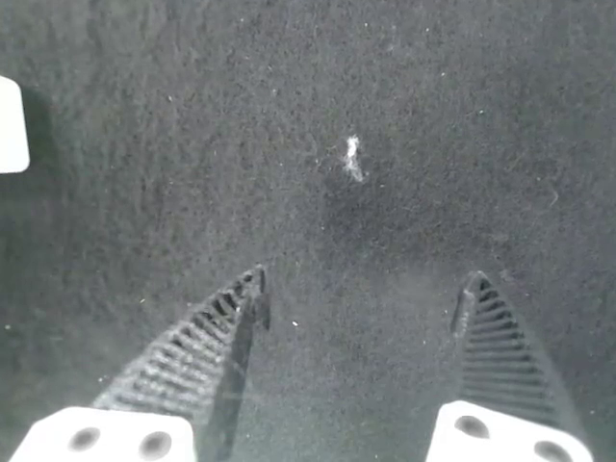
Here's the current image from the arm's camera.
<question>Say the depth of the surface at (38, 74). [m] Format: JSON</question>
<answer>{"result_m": 0.143}</answer>
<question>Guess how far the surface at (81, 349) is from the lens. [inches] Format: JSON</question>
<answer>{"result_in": 6.2}</answer>
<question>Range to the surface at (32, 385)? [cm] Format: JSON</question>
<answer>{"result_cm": 15.9}</answer>
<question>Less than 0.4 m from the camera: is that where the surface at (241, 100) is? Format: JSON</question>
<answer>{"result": true}</answer>
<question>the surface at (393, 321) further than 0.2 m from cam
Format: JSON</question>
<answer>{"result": false}</answer>
